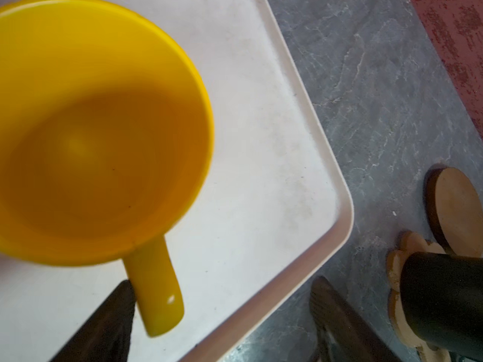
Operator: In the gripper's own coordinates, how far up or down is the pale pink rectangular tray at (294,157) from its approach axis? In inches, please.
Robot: down 1.1
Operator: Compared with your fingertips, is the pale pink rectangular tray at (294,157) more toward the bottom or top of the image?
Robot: top
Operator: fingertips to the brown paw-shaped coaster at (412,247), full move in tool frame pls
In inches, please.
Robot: right 8.2, down 5.0 and forward 5.4
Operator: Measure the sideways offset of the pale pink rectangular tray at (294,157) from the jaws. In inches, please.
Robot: right 2.7
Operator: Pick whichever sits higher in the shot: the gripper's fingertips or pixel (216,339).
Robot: the gripper's fingertips
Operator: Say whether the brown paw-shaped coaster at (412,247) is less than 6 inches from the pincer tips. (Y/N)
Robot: N
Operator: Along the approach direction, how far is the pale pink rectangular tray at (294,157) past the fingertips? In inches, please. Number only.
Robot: 5.7
